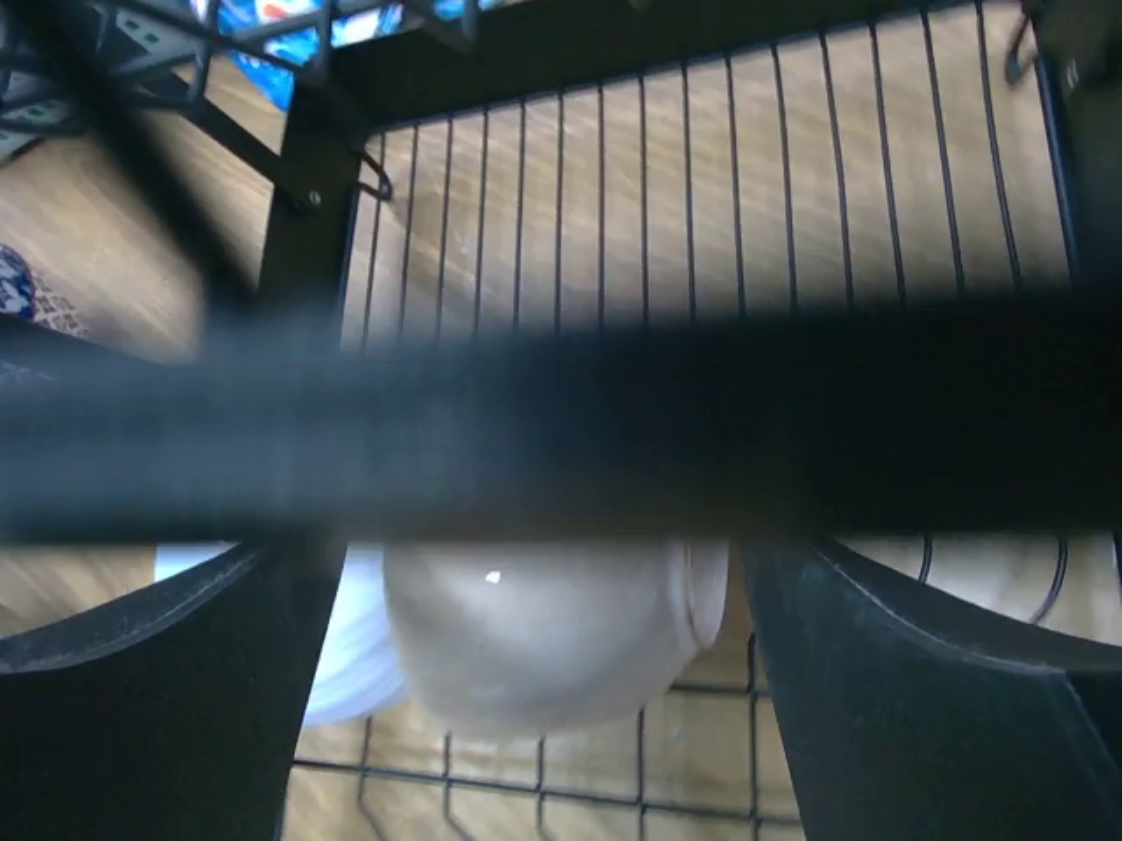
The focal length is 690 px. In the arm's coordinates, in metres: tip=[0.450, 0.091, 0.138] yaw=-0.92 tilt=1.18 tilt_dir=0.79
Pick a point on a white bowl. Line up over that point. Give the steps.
White bowl: at (519, 640)
Spot straight below the gripper: (537, 515)
Gap right in the image ≈ -0.007 m
Gap up in the image ≈ -0.026 m
Image right, in the arm's axes = (cos(yaw), sin(yaw)) = (cos(-0.92), sin(-0.92)) = (0.606, -0.796)
Image up, in the arm's axes = (-sin(yaw), cos(yaw)) = (0.796, 0.606)
Move = gap right × image right + gap up × image up = -0.007 × (0.606, -0.796) + (-0.026) × (0.796, 0.606) = (-0.025, -0.010) m
New position = tip + move = (0.450, 0.091) + (-0.025, -0.010) = (0.425, 0.081) m
Length of the move = √((-0.025)² + (-0.010)²) = 0.027 m
Lined up before moving (within 0.02 m)? 0.027 ≥ 0.02, so no
